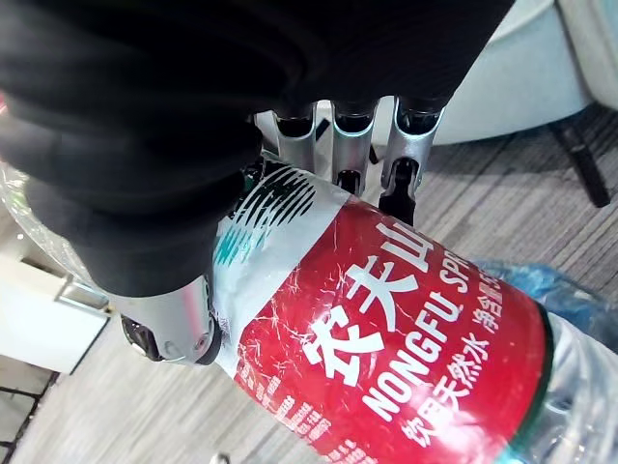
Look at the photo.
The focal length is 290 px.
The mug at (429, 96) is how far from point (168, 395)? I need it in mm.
can't see any mug

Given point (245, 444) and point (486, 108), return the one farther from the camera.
point (245, 444)

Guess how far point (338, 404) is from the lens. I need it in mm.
82mm

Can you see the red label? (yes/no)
yes

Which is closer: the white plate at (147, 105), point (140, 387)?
not in view

